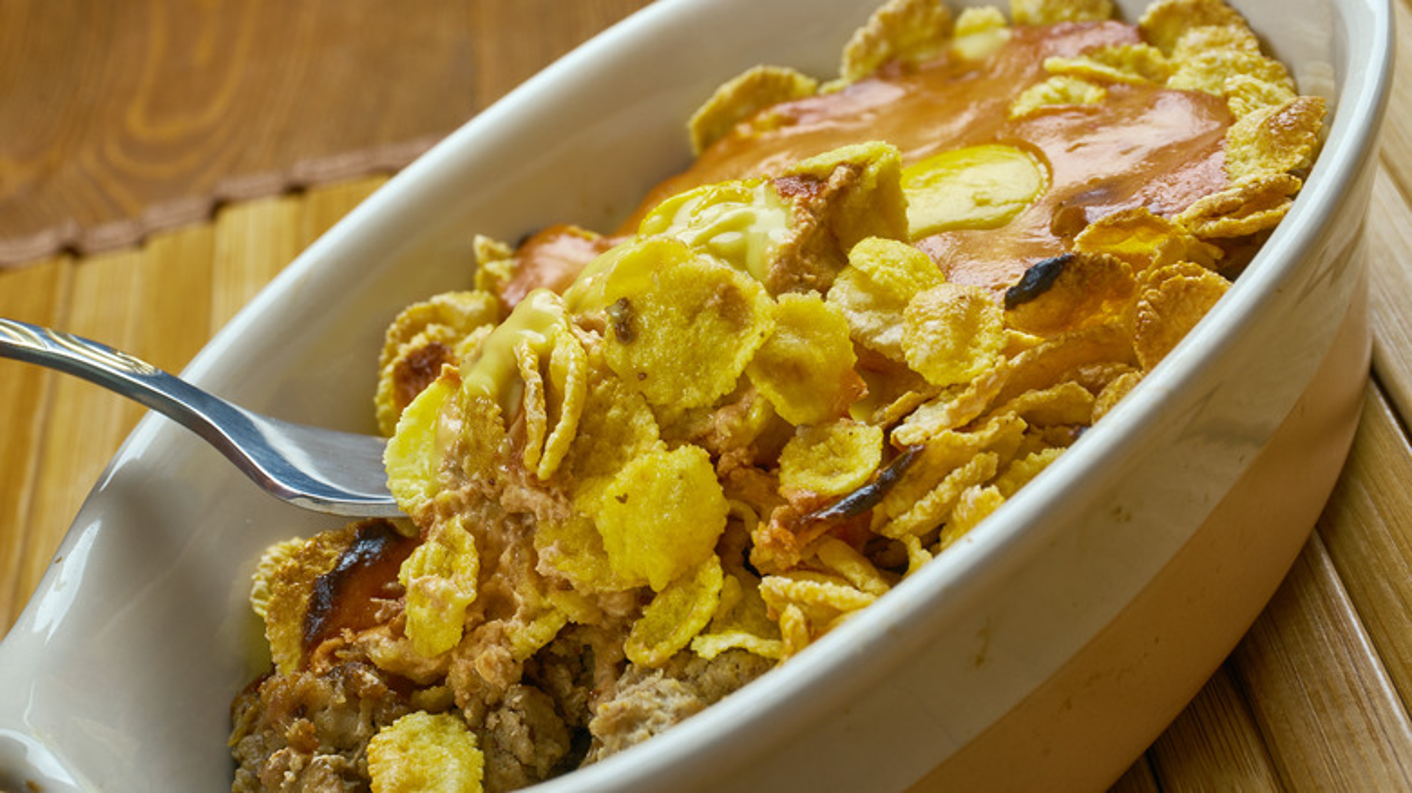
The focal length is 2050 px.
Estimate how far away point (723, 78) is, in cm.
39.1
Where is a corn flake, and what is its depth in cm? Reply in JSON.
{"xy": [683, 324], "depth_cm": 30.4}
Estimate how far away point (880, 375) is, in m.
0.307
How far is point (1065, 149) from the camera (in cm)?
33.5
